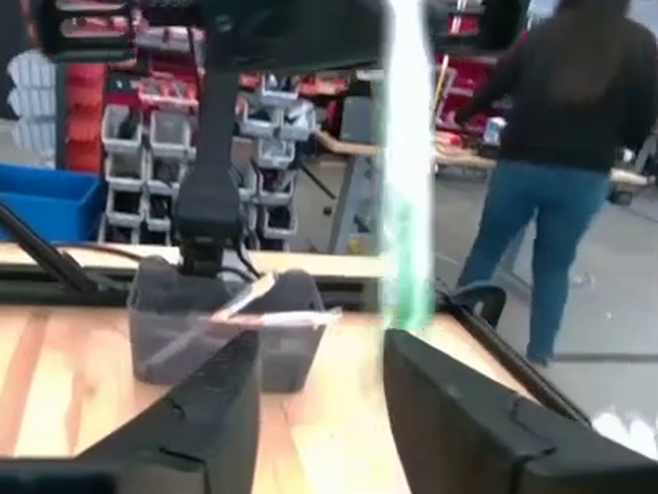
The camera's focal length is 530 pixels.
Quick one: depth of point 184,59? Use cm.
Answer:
About 210.9 centimeters.
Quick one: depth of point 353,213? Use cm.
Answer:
About 287.0 centimeters.
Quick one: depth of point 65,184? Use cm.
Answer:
About 222.0 centimeters.
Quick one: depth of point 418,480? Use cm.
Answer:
About 8.6 centimeters.
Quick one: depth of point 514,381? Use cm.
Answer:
About 64.5 centimeters.
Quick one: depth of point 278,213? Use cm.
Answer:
About 246.3 centimeters.
